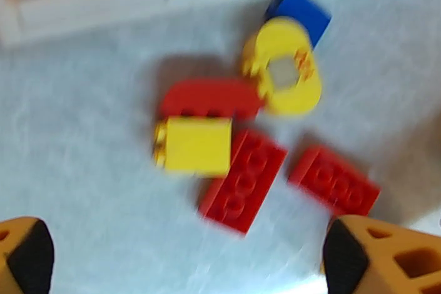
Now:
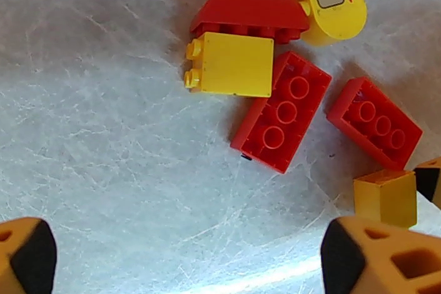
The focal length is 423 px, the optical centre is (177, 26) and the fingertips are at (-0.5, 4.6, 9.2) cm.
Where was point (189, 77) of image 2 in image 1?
[156, 157]
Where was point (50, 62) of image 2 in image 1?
[35, 143]
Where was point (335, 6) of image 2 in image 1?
[290, 85]
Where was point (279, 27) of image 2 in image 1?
[236, 108]
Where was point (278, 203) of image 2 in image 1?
[245, 258]
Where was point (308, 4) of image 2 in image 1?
[263, 86]
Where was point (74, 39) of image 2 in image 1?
[55, 123]
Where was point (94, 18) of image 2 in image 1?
[71, 104]
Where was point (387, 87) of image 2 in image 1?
[346, 150]
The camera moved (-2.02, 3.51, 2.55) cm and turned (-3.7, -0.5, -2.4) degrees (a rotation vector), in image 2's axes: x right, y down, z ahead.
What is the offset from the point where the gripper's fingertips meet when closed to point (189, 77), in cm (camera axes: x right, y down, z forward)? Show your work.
Match in image 1: (156, 157)
Lens distortion: too large to triangulate
Depth by eye ~ 23.0 cm
Right of the camera = (x - centre x) * depth / focal length = (189 - 177) * 23.0 / 423 = 0.7 cm
Down from the camera = (y - centre y) * depth / focal length = (77 - 26) * 23.0 / 423 = 2.8 cm
From the fingertips = (right, down, depth) - fingertips = (0.7, 2.8, 23.0) - (-0.5, 4.6, 9.2) = (1.2, -1.8, 13.8) cm
Is that point where the fingertips would close? no
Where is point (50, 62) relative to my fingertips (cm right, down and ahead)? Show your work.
Match in image 1: (35, 143)
Lens distortion: too large to triangulate
Depth by eye ~ 23.5 cm
Right of the camera ~ -7.3 cm
Down from the camera ~ 2.1 cm
From the fingertips = (right, down, depth) - fingertips = (-7.3, 2.1, 23.5) - (-0.5, 4.6, 9.2) = (-6.8, -2.5, 14.3) cm
Is that point where the fingertips would close? no
